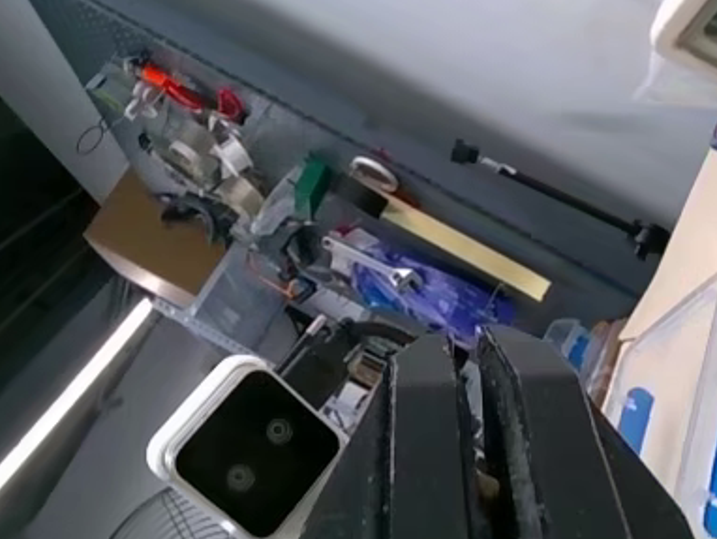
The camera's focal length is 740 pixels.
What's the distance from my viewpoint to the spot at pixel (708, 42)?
339 mm
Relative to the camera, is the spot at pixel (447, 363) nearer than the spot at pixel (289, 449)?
yes
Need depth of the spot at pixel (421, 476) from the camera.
65 mm
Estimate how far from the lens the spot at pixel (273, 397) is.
247 mm
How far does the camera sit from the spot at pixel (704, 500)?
357 mm
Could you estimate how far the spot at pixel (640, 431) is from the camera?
537 mm
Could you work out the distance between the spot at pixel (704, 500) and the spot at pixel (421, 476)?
354 mm
